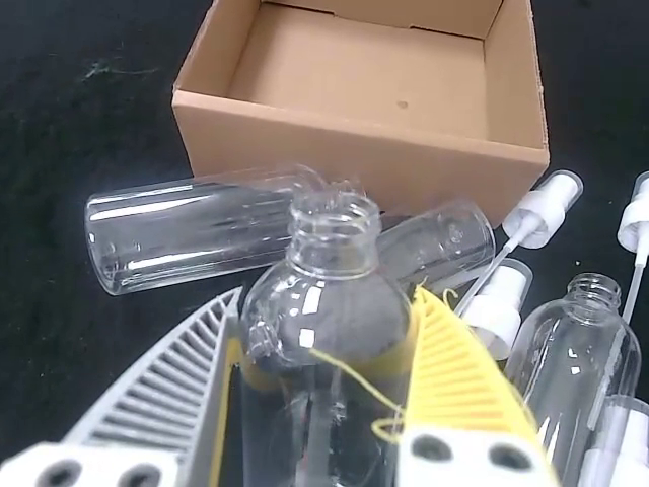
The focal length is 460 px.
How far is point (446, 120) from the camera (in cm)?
27.3
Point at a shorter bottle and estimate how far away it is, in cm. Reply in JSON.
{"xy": [436, 238], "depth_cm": 19.4}
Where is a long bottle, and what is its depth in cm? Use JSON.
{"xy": [194, 228], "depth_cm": 18.2}
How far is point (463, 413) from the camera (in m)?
0.088
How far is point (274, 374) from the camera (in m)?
0.109
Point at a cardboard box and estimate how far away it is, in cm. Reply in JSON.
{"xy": [355, 152], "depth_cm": 19.4}
